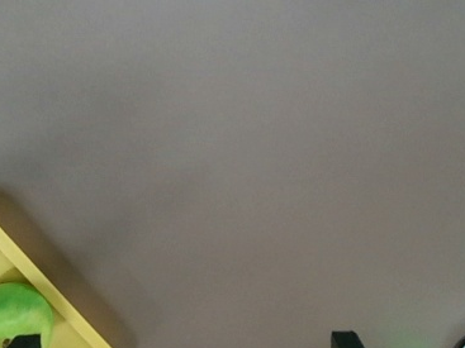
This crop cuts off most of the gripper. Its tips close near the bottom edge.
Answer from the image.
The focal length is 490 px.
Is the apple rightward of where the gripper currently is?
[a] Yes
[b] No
[b] No
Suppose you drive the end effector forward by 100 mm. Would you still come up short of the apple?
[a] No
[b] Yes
[b] Yes
